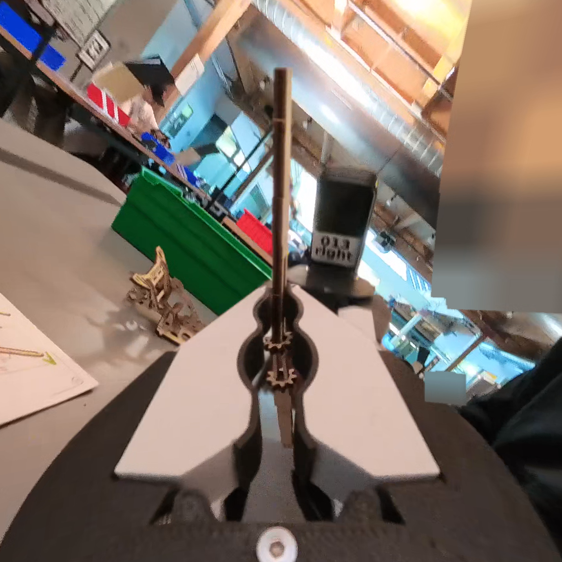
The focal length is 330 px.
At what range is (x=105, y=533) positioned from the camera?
49 millimetres

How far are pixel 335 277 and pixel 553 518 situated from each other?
22.8 cm

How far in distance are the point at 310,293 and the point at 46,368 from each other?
0.178 m

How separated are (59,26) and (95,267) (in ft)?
5.055

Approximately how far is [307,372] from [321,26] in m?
4.664

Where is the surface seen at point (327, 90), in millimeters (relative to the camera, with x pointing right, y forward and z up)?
(571, 4413, 2304)

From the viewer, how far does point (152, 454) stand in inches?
2.47

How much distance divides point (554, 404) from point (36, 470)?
37.6 cm

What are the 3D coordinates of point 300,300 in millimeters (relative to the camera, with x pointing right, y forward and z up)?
(7, 118, -8)

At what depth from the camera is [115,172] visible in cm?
320.0

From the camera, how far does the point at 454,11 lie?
11.061 feet

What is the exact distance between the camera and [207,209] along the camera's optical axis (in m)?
3.939

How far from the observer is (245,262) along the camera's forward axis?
0.505m

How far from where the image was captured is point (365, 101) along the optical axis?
152.97 inches

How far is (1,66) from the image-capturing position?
2321 mm

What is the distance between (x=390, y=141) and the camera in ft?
14.290

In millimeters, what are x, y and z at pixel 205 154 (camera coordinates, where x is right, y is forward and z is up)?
(-813, 3722, 1319)

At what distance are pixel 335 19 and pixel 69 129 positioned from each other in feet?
10.018
